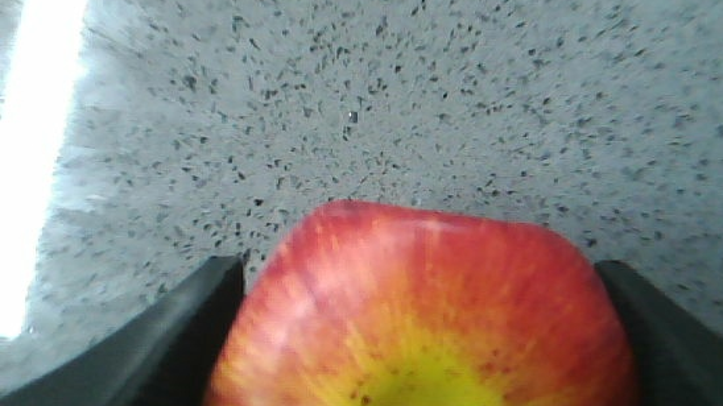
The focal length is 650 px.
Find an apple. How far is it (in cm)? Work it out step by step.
Pixel: (409, 343)
Opposite edges: (227, 340), (627, 340)
Size in pixels = 627 - 227 = 400 px
Actual size ≈ 5.7 cm
Depth = focal length × actual size / size in pixels = 650 × 5.7 / 400 = 9.3 cm
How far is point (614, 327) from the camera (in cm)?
9.5
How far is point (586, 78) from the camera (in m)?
0.188
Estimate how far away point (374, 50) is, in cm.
18.4
